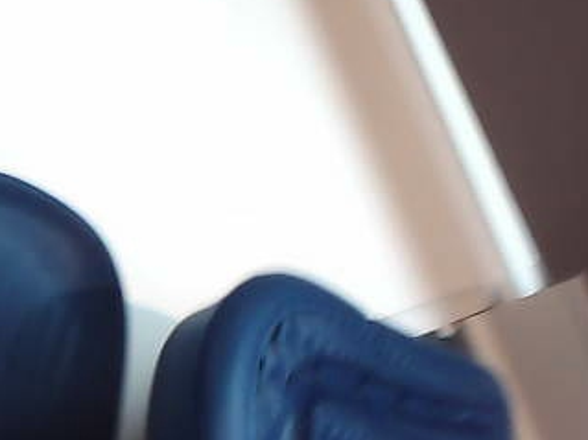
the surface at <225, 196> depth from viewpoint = 36.3 centimeters
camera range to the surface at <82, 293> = 24.8 centimeters
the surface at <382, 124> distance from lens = 49.8 centimeters
